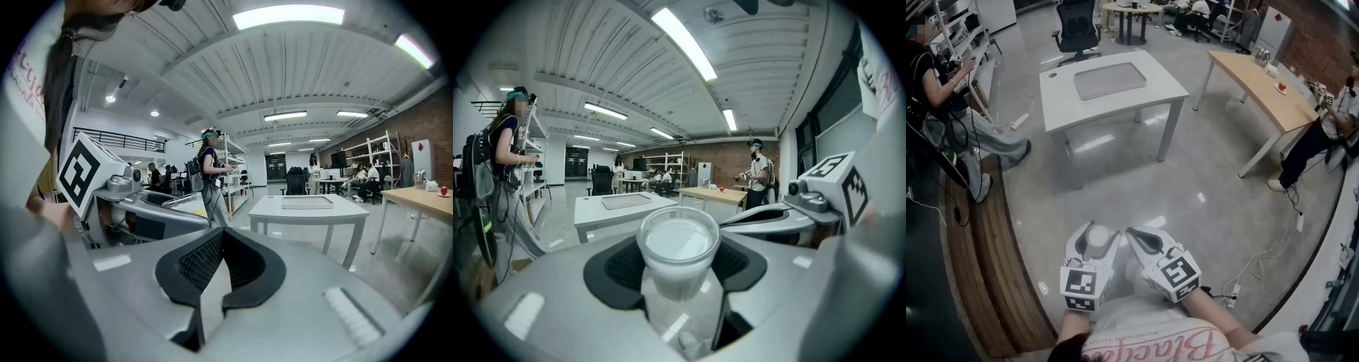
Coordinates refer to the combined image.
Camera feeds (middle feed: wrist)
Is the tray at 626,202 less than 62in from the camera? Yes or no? yes
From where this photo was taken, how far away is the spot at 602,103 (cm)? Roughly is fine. About 206cm.
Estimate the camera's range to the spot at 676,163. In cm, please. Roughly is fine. Roughly 464cm.
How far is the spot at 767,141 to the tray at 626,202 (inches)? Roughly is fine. 179in or so.
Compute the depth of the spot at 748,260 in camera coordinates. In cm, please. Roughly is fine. Roughly 6cm.
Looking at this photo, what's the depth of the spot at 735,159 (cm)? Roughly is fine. I'd estimate 377cm.
